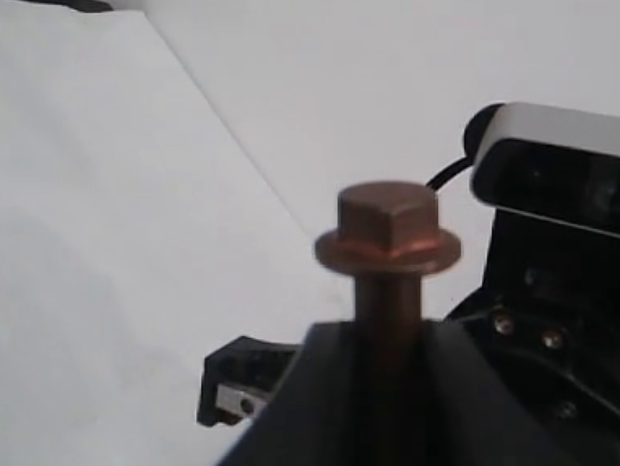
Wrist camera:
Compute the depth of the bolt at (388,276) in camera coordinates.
Approximately 0.105 meters.

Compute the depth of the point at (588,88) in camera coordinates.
Approximately 0.684 meters.

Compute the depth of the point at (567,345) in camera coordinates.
Approximately 0.192 meters.

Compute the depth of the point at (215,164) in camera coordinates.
Approximately 0.737 meters.

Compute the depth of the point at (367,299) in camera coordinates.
Approximately 0.107 meters.

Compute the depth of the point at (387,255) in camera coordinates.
Approximately 0.103 meters.

